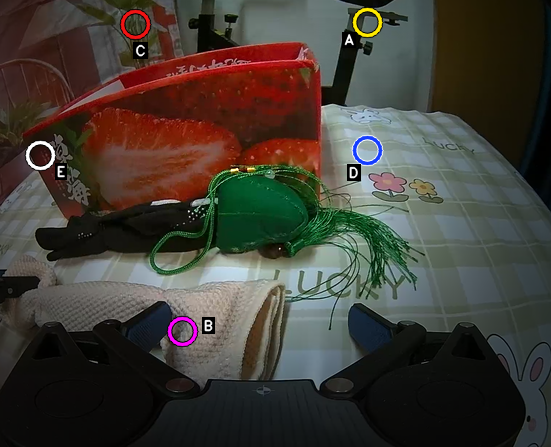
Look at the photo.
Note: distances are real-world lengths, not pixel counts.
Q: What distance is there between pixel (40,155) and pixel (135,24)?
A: Approx. 0.772 m.
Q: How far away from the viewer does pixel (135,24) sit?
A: Approx. 0.641 m.
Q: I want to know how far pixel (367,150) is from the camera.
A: Approx. 0.323 m.
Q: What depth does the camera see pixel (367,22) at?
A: Approx. 0.894 m.
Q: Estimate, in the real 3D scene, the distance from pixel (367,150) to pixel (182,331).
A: Approx. 0.296 m.
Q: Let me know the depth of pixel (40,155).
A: Approx. 0.206 m.
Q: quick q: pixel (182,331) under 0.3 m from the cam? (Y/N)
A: Y.
